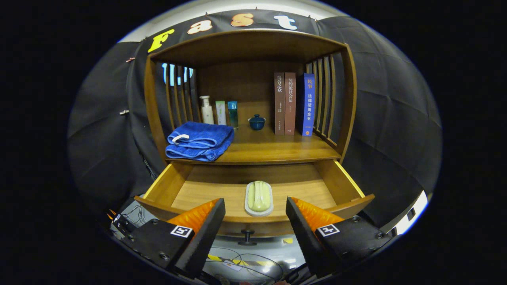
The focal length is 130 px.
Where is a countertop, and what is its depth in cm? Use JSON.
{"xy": [277, 149], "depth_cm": 37.2}
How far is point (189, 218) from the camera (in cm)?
8.4
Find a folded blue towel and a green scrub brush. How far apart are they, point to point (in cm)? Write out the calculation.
Folded blue towel: at (199, 140), depth ≈ 33.8 cm
Green scrub brush: at (259, 197), depth ≈ 30.8 cm
Gap across the image ≈ 23.7 cm
Depth gap = 33.8 - 30.8 = 3.0 cm
Total distance = √(gap across the image² + depth gap²) = √(23.7² + 3.0²) = 23.9 cm
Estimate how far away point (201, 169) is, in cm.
46.6
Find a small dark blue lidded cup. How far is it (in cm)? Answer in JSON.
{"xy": [256, 122], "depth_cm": 49.6}
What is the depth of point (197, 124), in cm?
41.2
